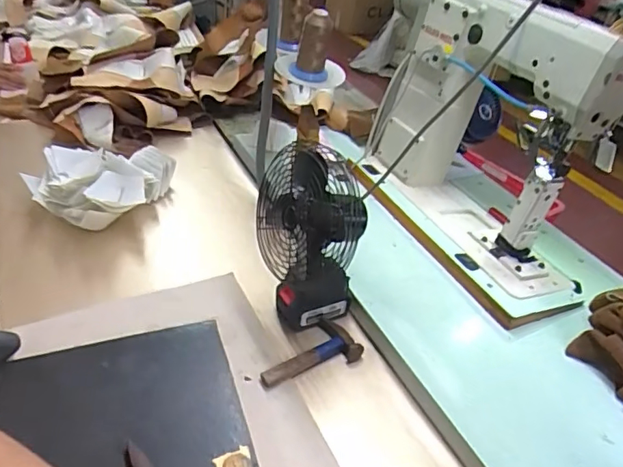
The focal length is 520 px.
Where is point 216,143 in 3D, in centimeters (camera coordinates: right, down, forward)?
(-23.5, -22.4, 129.8)

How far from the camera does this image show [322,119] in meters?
1.373

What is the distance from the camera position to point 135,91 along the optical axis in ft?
4.173

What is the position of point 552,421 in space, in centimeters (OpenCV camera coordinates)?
(33.8, 26.4, 73.6)

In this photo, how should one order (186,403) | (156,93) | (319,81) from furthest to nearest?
(156,93), (319,81), (186,403)

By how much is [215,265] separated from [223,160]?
281mm

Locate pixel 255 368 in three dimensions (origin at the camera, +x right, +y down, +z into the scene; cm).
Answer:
(-8.6, 20.7, 80.4)

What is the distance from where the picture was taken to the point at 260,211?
32.24 inches

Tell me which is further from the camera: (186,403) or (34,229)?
(34,229)

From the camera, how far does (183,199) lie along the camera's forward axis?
3.679 ft

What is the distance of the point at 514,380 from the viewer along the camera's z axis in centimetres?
80.3

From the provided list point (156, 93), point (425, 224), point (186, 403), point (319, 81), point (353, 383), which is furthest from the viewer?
point (156, 93)

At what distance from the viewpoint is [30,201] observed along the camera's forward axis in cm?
97.9

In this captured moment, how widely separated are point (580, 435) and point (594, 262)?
43.4 cm

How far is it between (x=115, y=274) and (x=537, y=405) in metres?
0.735

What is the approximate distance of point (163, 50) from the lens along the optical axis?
132.6 cm

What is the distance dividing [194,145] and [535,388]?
0.899 metres

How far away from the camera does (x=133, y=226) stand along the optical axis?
0.974m

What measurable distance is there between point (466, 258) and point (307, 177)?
388mm

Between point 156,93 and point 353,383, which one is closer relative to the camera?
point 353,383

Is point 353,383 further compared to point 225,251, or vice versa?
point 225,251

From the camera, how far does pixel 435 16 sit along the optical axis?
1046 mm

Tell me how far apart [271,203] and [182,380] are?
0.939 ft
